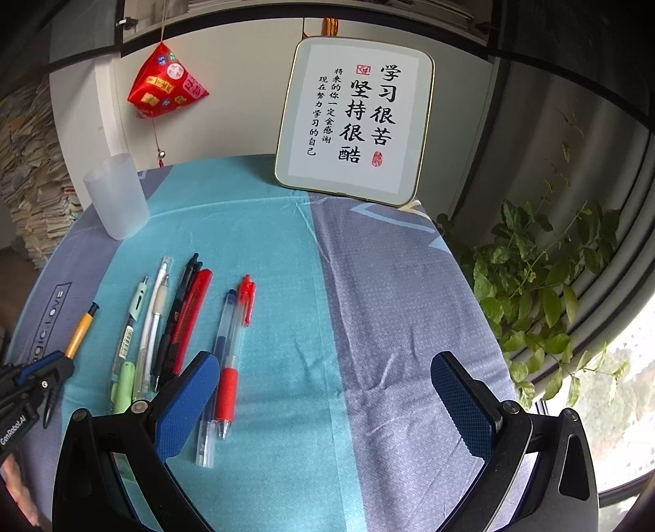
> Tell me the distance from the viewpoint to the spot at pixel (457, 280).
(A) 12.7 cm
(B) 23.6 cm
(B) 23.6 cm
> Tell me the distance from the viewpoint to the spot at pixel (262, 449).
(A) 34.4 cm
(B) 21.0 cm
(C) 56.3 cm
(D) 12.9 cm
(D) 12.9 cm
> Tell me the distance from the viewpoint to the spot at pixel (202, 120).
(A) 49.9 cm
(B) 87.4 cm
(A) 49.9 cm
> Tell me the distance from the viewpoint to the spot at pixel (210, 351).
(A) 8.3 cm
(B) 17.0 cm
(B) 17.0 cm
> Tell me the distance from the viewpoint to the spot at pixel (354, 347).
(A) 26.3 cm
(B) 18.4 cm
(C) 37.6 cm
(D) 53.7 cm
(B) 18.4 cm
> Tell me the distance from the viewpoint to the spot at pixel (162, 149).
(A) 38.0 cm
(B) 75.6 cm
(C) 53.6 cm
(C) 53.6 cm
